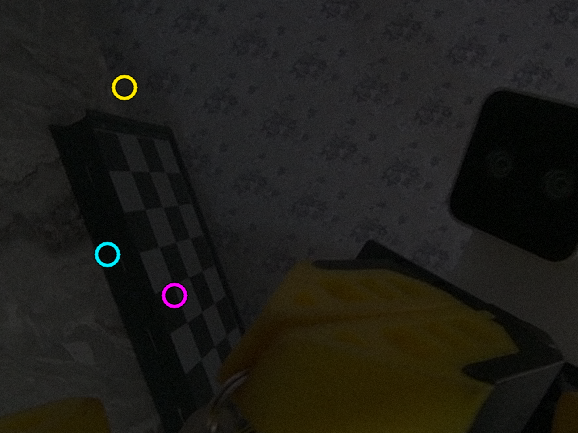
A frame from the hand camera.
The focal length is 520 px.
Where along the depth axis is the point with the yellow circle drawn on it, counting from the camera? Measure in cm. 67.9 centimetres
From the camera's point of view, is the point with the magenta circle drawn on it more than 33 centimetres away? yes
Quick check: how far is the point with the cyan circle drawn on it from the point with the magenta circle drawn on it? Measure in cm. 7.5 centimetres
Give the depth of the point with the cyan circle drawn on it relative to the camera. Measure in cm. 47.7 centimetres
